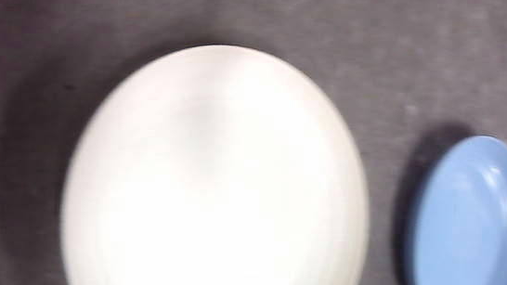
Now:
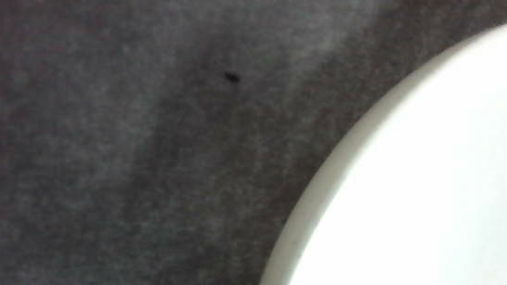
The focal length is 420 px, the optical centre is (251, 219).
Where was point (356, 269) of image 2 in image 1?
[169, 194]
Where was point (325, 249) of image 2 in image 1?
[141, 177]
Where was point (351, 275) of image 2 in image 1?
[166, 197]
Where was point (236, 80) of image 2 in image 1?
[72, 89]
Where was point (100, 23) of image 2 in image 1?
[1, 62]
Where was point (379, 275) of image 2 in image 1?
[188, 201]
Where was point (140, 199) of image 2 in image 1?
[26, 144]
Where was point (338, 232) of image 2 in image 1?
[148, 168]
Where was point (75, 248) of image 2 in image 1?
out of view
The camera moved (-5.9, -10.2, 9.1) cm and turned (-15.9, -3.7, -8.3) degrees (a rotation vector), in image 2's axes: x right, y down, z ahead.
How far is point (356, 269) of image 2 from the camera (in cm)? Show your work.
Match in image 1: (169, 194)
Lens distortion: small
With the camera's turn undone = (169, 194) rotated by (15.9, 3.7, 8.3) degrees = (206, 63)
Shift in y = 63 - 269 = -206 px
Pixels from centre = 63 - 219 = -156 px
Depth = (focal length × move down - pixels from centre × move ahead) / shift = (420 × (-10.2) - (-156) × 9.1) / (-206) = (-4284 - (-1419.6)) / (-206) = -2864.4 / (-206) = 13.9 cm
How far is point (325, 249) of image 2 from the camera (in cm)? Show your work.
Match in image 1: (141, 177)
Lens distortion: small
With the camera's turn undone = (141, 177) rotated by (15.9, 3.7, 8.3) degrees = (179, 40)
Shift in y = 40 - 249 = -209 px
Pixels from centre = 40 - 219 = -179 px
Depth = (focal length × move down - pixels from centre × move ahead) / shift = (420 × (-10.2) - (-179) × 9.1) / (-209) = (-4284 - (-1628.9)) / (-209) = -2655.1 / (-209) = 12.7 cm
